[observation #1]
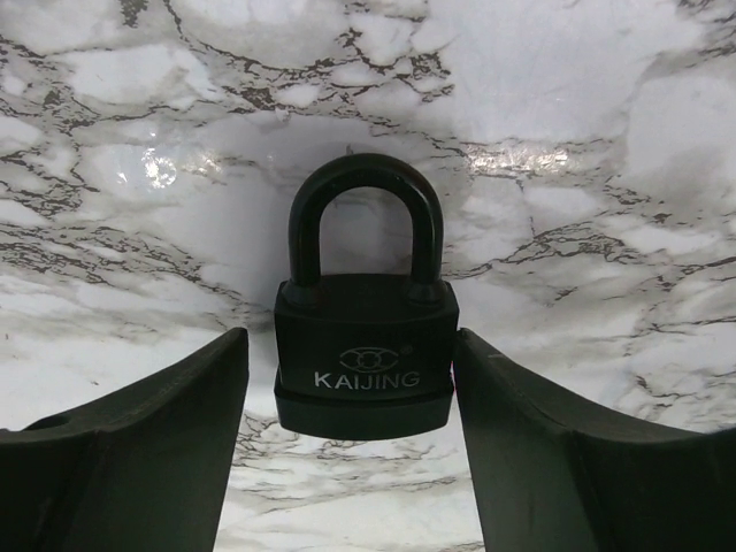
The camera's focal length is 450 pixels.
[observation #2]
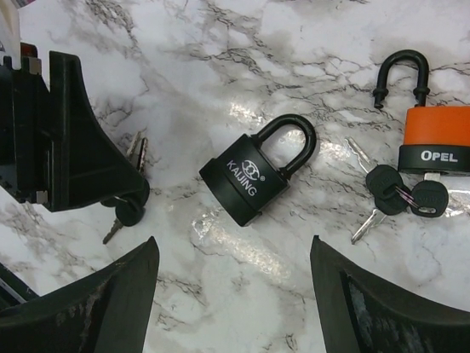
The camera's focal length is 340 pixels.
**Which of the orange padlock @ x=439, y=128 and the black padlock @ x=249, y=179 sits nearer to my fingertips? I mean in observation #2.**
the black padlock

